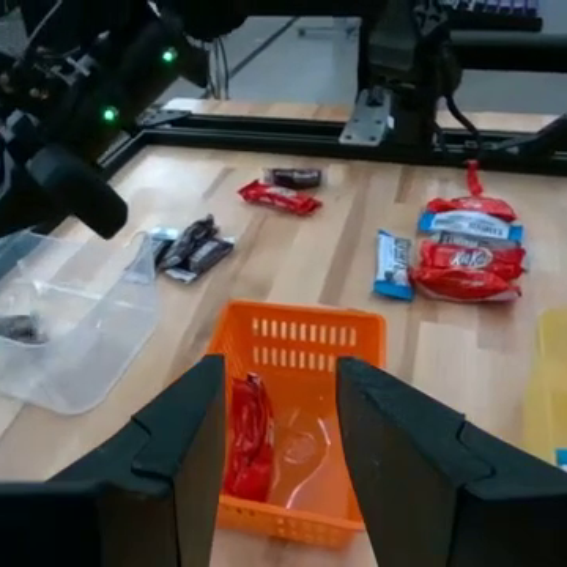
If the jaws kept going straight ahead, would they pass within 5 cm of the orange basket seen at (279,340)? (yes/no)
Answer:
No.
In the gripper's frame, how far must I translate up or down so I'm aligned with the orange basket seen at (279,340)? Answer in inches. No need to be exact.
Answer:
down 4
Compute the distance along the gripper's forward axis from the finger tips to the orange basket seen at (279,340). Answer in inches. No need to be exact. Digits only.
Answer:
10
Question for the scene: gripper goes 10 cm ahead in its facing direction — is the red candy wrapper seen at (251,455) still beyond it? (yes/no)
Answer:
Yes.
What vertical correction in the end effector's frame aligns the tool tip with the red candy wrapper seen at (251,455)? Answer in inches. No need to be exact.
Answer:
down 6
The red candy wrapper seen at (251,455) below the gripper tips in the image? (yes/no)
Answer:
Yes.
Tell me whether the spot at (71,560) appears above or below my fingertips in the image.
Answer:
Below.
